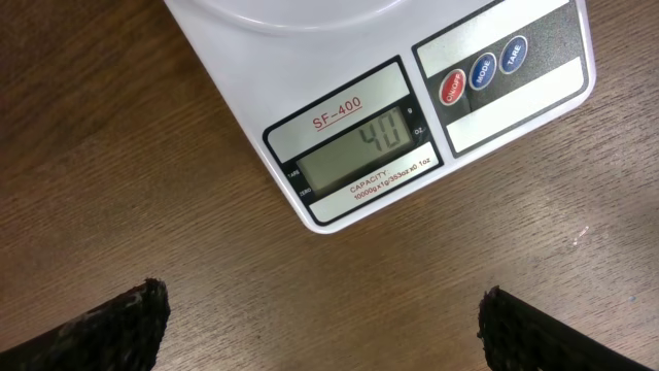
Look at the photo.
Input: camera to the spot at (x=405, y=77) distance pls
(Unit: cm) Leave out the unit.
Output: 14.4
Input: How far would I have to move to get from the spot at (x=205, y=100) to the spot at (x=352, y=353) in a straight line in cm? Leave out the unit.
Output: 17.2
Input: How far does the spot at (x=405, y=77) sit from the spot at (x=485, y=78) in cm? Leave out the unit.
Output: 3.7
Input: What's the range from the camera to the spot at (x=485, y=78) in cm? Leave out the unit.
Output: 14.7
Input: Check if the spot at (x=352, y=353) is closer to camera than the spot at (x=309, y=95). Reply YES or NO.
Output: NO
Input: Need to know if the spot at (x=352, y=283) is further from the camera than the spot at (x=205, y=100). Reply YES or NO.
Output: YES
